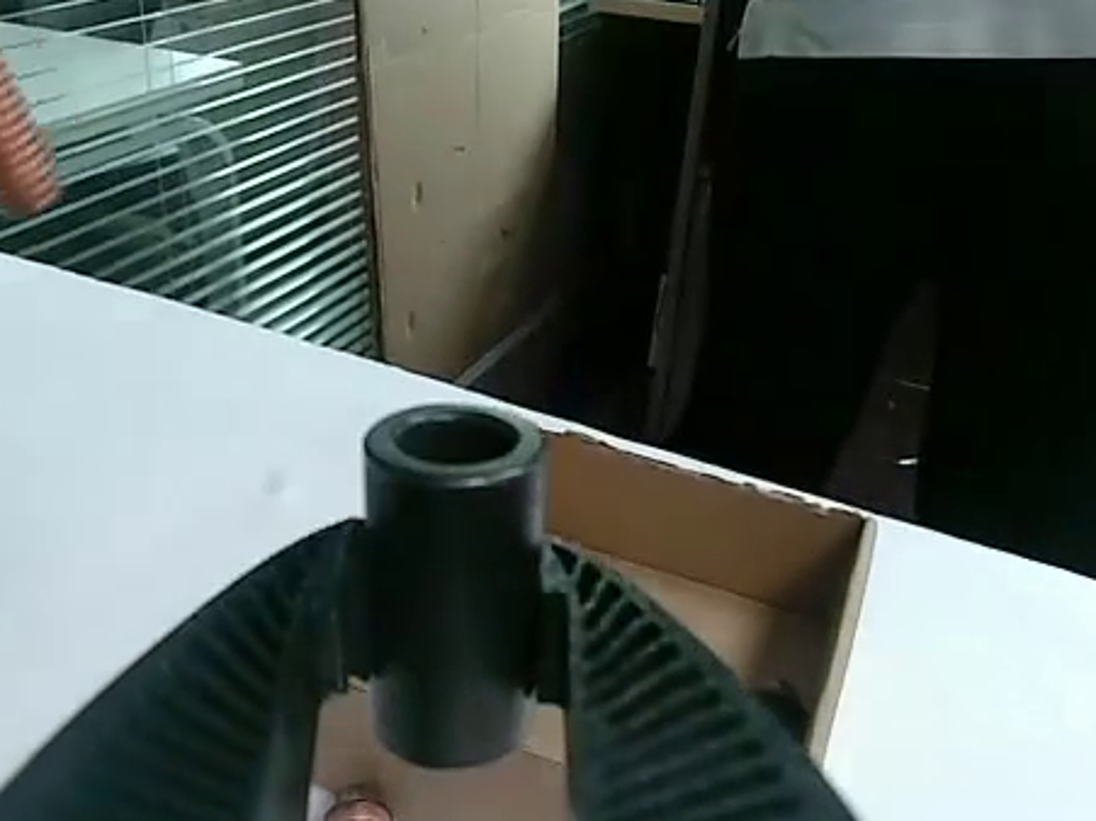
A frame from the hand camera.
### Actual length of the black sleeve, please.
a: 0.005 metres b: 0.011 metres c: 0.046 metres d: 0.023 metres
c: 0.046 metres

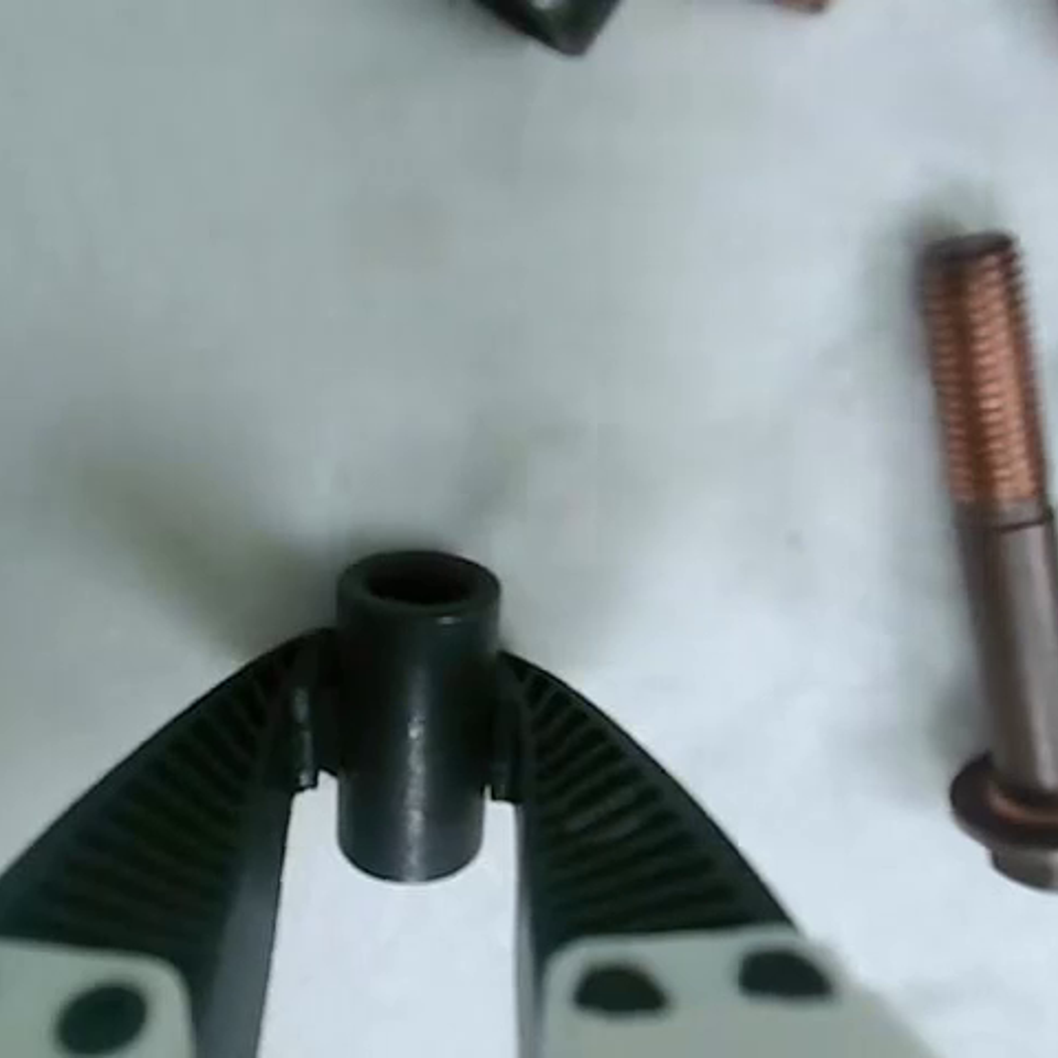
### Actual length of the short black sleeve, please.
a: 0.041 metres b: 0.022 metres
a: 0.041 metres

